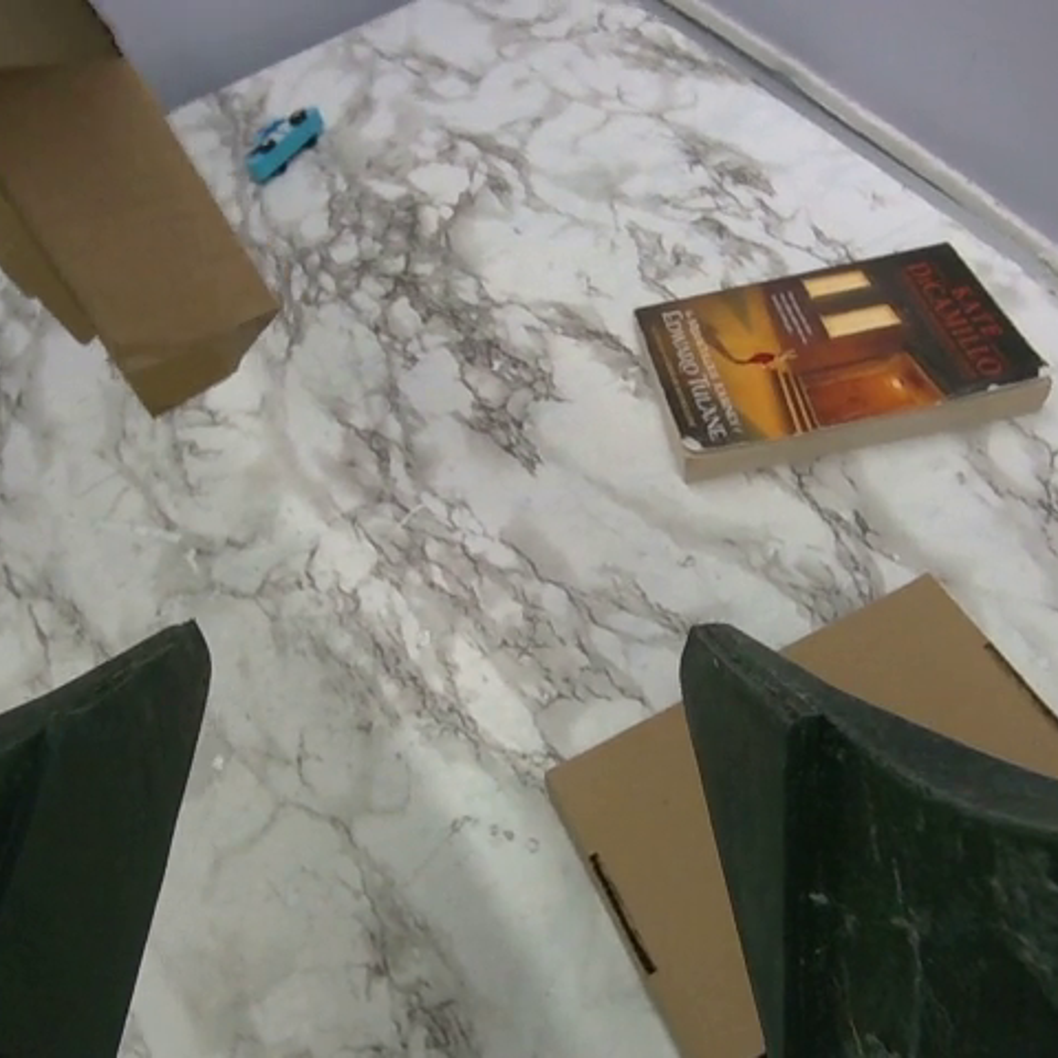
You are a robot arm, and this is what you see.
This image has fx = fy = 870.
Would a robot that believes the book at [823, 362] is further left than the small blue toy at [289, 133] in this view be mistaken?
yes
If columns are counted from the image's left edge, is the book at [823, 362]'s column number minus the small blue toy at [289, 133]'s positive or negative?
positive
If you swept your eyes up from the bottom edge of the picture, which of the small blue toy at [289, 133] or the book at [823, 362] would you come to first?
the book
